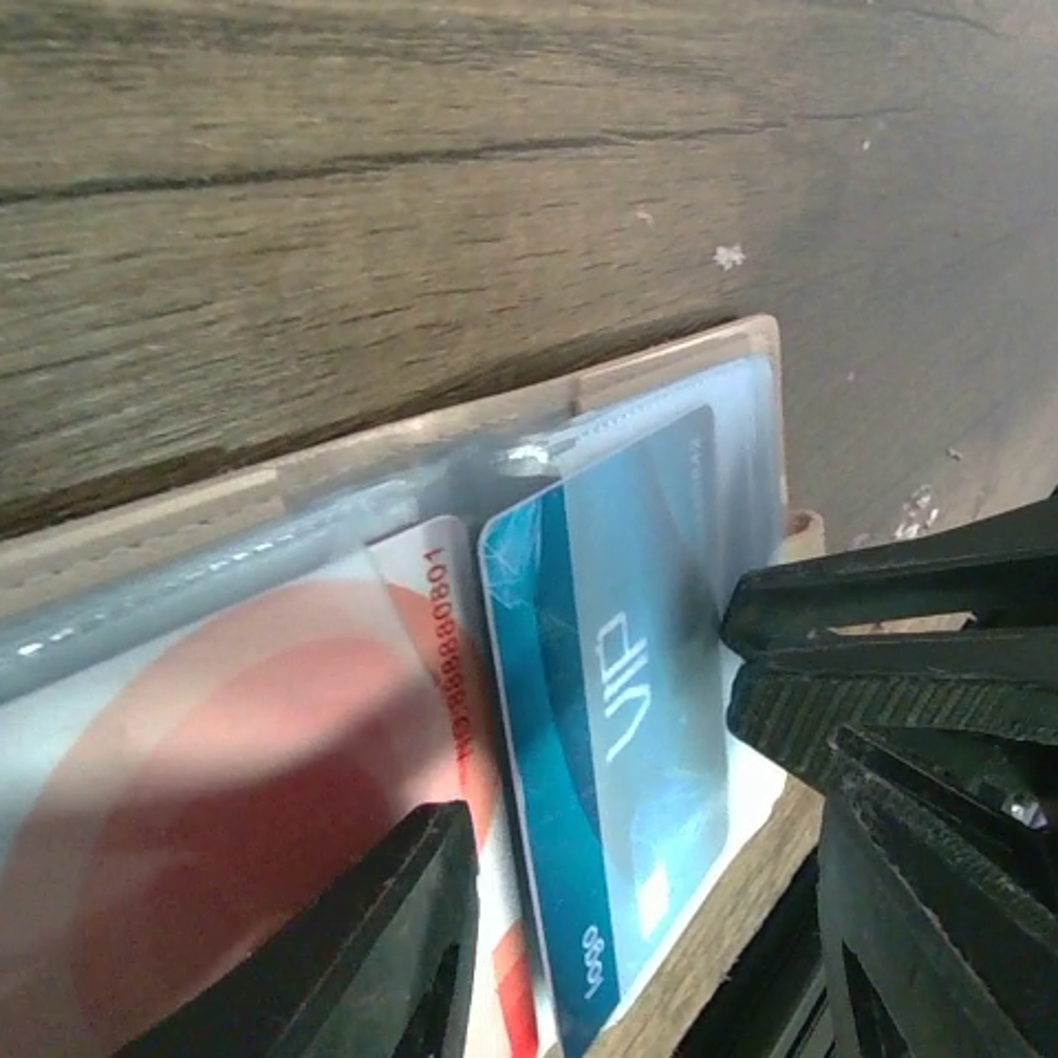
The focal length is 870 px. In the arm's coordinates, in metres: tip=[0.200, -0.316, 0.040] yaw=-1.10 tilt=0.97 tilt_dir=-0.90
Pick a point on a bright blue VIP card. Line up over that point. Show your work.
Bright blue VIP card: pixel (602, 607)
Spot straight below the gripper: (502, 789)
Error right in the image ≈ 0.020 m
Error up in the image ≈ 0.019 m
Image right, in the arm's axes = (cos(yaw), sin(yaw)) = (cos(-1.10), sin(-1.10)) = (0.454, -0.891)
Image up, in the arm's axes = (-sin(yaw), cos(yaw)) = (0.891, 0.454)
Move = error right * image right + error up * image up = 0.020 * (0.454, -0.891) + 0.019 * (0.891, 0.454) = (0.026, -0.009) m
New position = tip + move = (0.200, -0.316) + (0.026, -0.009) = (0.226, -0.325) m
Distance to move = sqrt(0.026^2 + (-0.009)^2) = 0.028 m
Lined up before the move (within 0.02 m)? 0.028 >= 0.02, so no
